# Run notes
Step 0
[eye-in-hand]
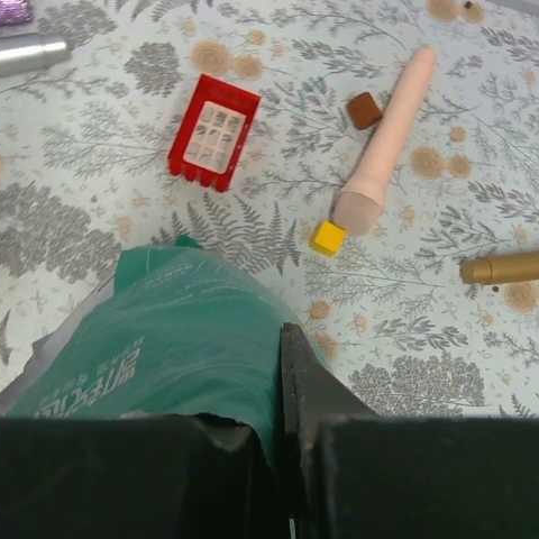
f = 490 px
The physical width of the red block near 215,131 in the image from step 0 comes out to 64 mm.
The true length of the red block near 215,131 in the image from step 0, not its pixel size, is 104 mm.
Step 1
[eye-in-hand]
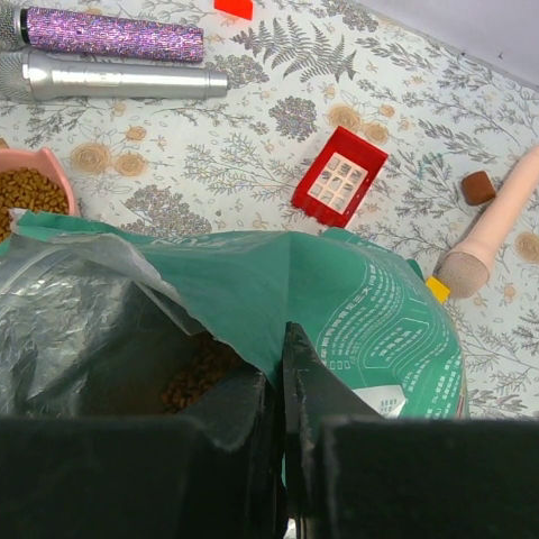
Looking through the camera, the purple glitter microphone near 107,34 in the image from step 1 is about 515 mm away.
